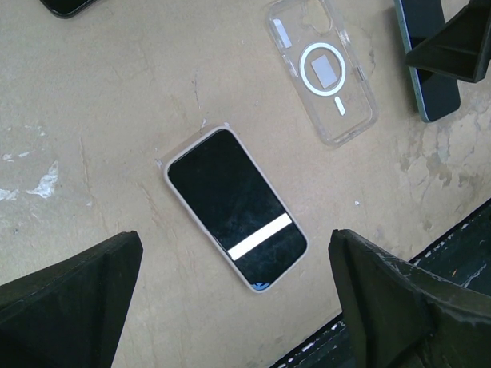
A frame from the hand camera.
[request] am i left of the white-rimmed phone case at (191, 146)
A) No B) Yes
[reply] A
